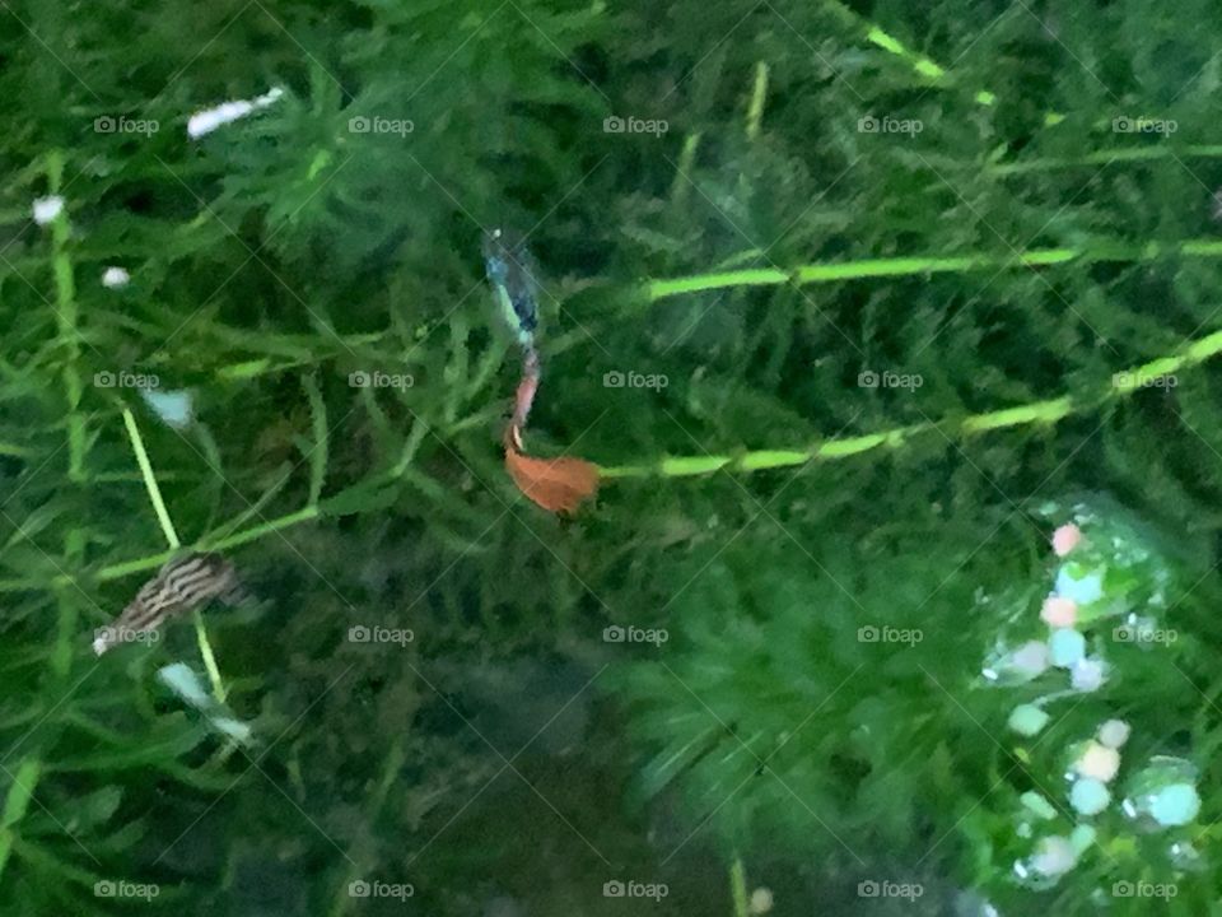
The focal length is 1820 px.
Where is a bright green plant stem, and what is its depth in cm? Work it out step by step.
Pixel: (68, 321)
Edge pixels: (55, 150), (78, 482)
Apparent size = √((78 − 55)² + (482 − 150)²) = 333 px
Real size ≈ 4.2 cm
Depth = focal length × real size ÷ apparent size = 1820 × 4.2 ÷ 333 = 23.0 cm
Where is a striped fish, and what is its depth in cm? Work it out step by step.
Pixel: (172, 597)
Edge pixels: (93, 642), (232, 564)
Apparent size = √((232 − 93)² + (642 − 564)²) = 159 px
Real size ≈ 2.0 cm
Depth = focal length × real size ÷ apparent size = 1820 × 2.0 ÷ 159 = 22.9 cm
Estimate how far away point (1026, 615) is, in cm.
21.9
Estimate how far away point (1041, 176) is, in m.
0.226
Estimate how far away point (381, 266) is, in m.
0.234
